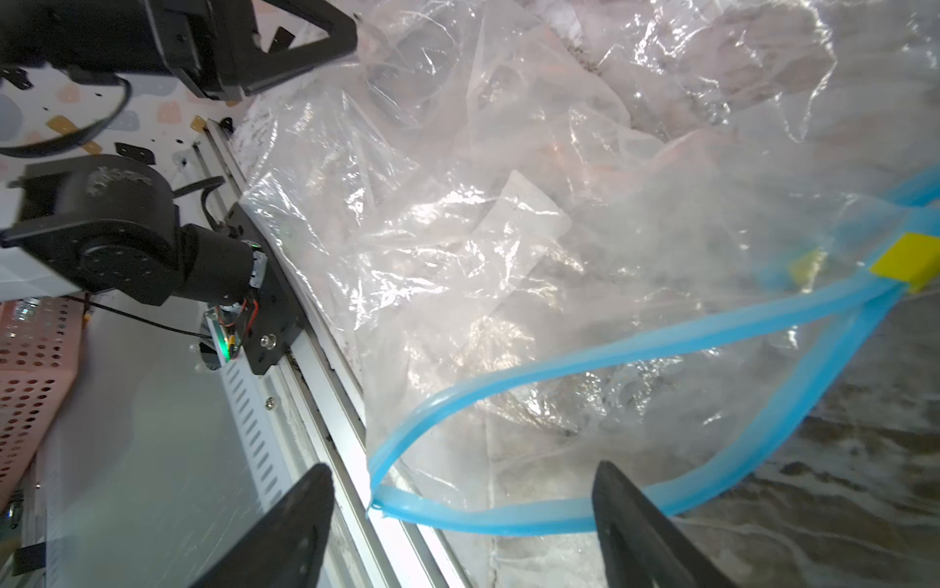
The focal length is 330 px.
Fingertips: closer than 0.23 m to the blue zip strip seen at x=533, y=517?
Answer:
Yep
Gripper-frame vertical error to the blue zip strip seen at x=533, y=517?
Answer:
Down: 0.079 m
